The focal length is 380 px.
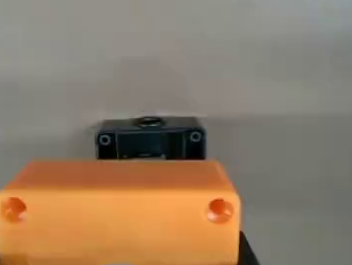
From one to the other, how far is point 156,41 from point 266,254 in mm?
181

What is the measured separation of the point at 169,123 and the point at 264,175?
3.32 inches

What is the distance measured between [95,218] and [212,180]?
0.132 feet

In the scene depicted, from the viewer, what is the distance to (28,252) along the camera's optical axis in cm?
11.7

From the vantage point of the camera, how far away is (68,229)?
116 millimetres

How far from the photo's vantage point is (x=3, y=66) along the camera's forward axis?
0.253m

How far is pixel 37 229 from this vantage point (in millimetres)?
116

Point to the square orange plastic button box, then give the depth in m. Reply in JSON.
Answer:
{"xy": [117, 246], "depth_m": 0.118}

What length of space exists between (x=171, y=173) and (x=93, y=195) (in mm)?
32

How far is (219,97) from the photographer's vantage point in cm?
26.9

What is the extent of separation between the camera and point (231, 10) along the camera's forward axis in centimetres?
25.6

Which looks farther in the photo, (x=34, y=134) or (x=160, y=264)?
(x=34, y=134)

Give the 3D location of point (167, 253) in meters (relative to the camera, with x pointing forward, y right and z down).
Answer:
(0.120, -0.003, 0.037)

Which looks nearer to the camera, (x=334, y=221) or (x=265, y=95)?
(x=265, y=95)

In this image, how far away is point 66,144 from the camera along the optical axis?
270 mm

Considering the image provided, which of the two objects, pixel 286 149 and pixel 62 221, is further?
pixel 286 149

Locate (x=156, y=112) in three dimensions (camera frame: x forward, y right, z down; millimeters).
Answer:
(269, -15, -14)

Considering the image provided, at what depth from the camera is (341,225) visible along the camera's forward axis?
11.80 inches
